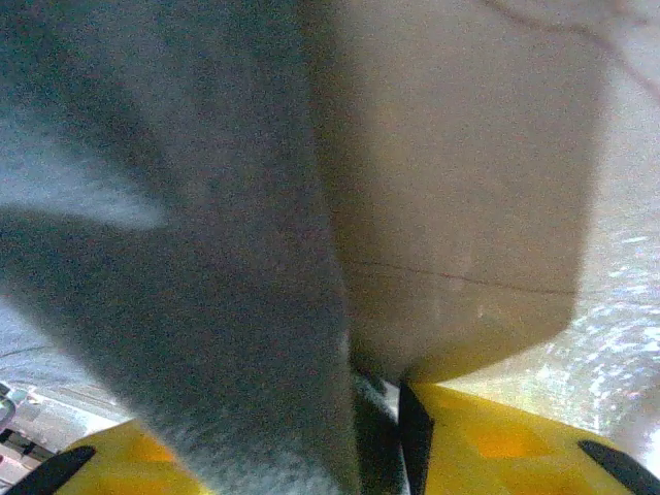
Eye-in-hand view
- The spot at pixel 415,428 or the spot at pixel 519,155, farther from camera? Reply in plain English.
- From the camera's viewpoint, the farther of the spot at pixel 415,428 and the spot at pixel 519,155 is the spot at pixel 415,428.
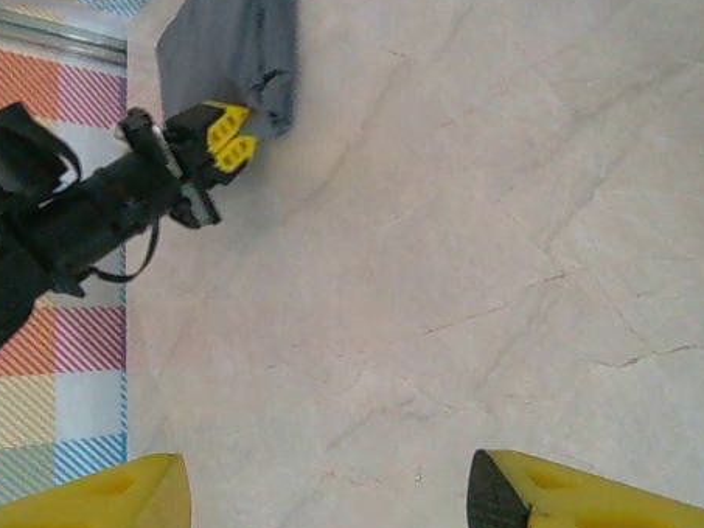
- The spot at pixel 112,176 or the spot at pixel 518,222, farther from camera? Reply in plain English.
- From the camera's viewpoint, the farther of the spot at pixel 112,176 and the spot at pixel 518,222 is the spot at pixel 112,176.
